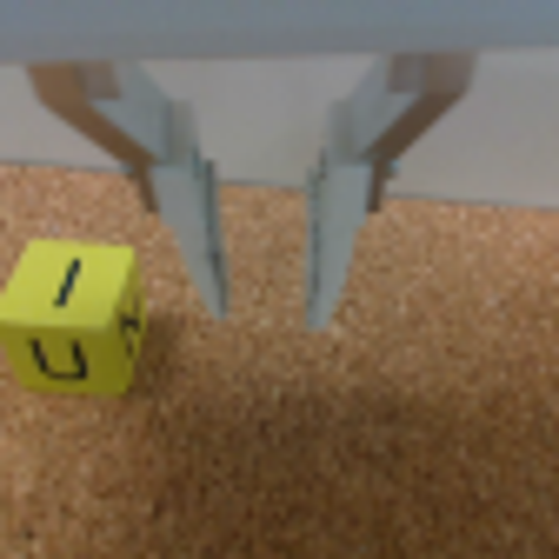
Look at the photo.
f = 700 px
How far is the yellow block at (69, 322) from where the picture was taken (millimeters)? Format: JSON
=> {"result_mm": 200}
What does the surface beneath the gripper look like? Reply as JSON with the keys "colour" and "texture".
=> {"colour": "brown", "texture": "speckled, cork-like"}
depth of pixel (76, 316)
In millimeters, please. Format: JSON
=> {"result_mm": 201}
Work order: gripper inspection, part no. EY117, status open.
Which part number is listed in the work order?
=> EY117
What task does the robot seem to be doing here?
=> Picking up a block
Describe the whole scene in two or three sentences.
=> A two-fingered grey gripper reaches down from the top of the photo with its jaws open and empty. To the left, a yellow cube with black markings sits on a speckled brown, cork-like surface. A plain pale grey area runs along the back.
